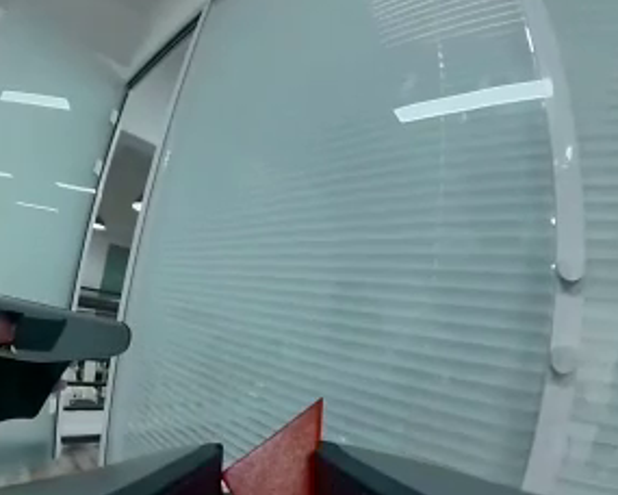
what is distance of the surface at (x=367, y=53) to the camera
~60.0cm
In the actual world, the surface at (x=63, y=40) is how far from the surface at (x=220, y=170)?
~169.7cm
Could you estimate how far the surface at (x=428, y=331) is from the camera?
~40.4cm
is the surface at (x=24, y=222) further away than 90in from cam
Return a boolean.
False
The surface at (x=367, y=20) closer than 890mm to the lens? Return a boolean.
True
